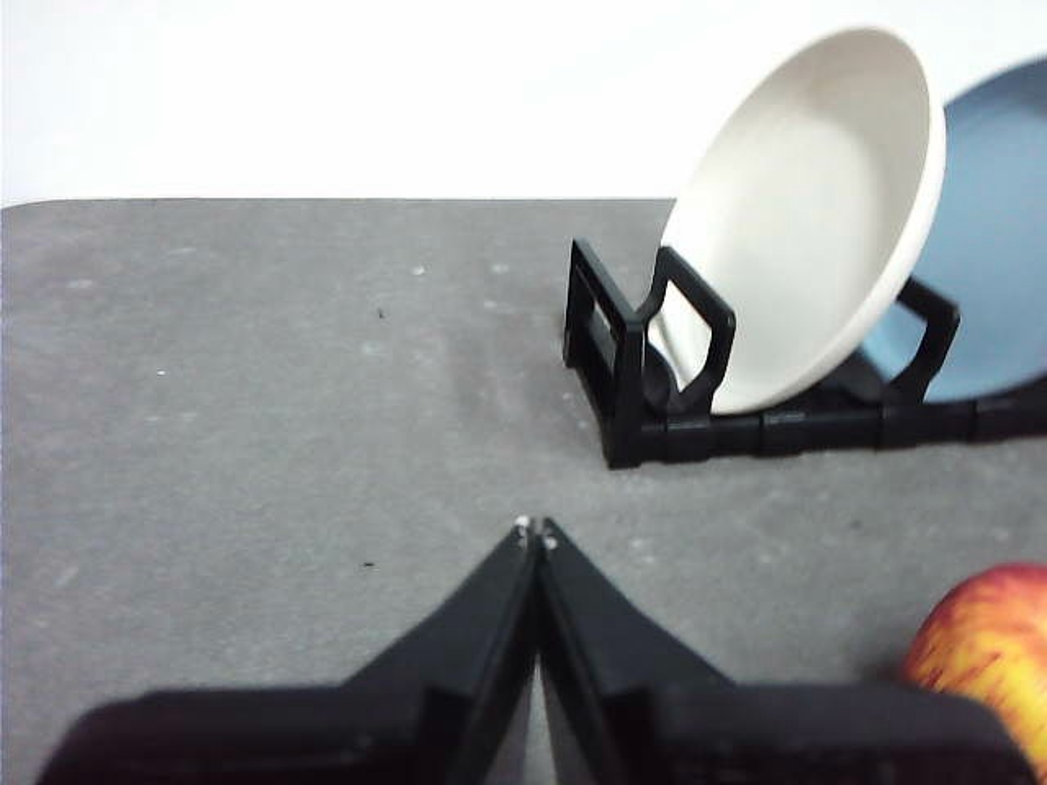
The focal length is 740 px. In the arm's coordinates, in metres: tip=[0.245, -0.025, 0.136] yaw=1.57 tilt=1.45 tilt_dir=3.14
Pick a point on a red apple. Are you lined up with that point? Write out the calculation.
Red apple: pixel (988, 654)
Spot straight below the gripper: below the image
Error right in the image ≈ 0.119 m
Error up in the image ≈ 0.044 m
Image right, in the arm's axes = (cos(yaw), sin(yaw)) = (cos(1.57), sin(1.57)) = (0.001, 1.000)
Image up, in the arm's axes = (-sin(yaw), cos(yaw)) = (-1.000, 0.001)
Move = error right * image right + error up * image up = 0.119 * (0.001, 1.000) + 0.044 * (-1.000, 0.001) = (-0.044, 0.119) m
New position = tip + move = (0.245, -0.025) + (-0.044, 0.119) = (0.201, 0.094) m
Distance to move = sqrt((-0.044)^2 + 0.119^2) = 0.127 m
Lined up (within 0.02 m)? 0.127 >= 0.02, so no
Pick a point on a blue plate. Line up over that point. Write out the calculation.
Blue plate: pixel (1000, 244)
Spot straight below the gripper: below the image
Error right in the image ≈ 0.258 m
Error up in the image ≈ 0.312 m
Image right, in the arm's axes = (cos(yaw), sin(yaw)) = (cos(1.57), sin(1.57)) = (0.001, 1.000)
Image up, in the arm's axes = (-sin(yaw), cos(yaw)) = (-1.000, 0.001)
Move = error right * image right + error up * image up = 0.258 * (0.001, 1.000) + 0.312 * (-1.000, 0.001) = (-0.312, 0.258) m
New position = tip + move = (0.245, -0.025) + (-0.312, 0.258) = (-0.067, 0.233) m
Distance to move = sqrt((-0.312)^2 + 0.258^2) = 0.405 m
Lined up before the move (within 0.02 m)? 0.405 >= 0.02, so no
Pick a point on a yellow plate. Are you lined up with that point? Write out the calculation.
Yellow plate: pixel (812, 219)
Spot straight below the gripper: below the image
Error right in the image ≈ 0.145 m
Error up in the image ≈ 0.299 m
Image right, in the arm's axes = (cos(yaw), sin(yaw)) = (cos(1.57), sin(1.57)) = (0.001, 1.000)
Image up, in the arm's axes = (-sin(yaw), cos(yaw)) = (-1.000, 0.001)
Move = error right * image right + error up * image up = 0.145 * (0.001, 1.000) + 0.299 * (-1.000, 0.001) = (-0.299, 0.145) m
New position = tip + move = (0.245, -0.025) + (-0.299, 0.145) = (-0.054, 0.120) m
Distance to move = sqrt((-0.299)^2 + 0.145^2) = 0.332 m
Lined up (within 0.02 m)? 0.332 >= 0.02, so no
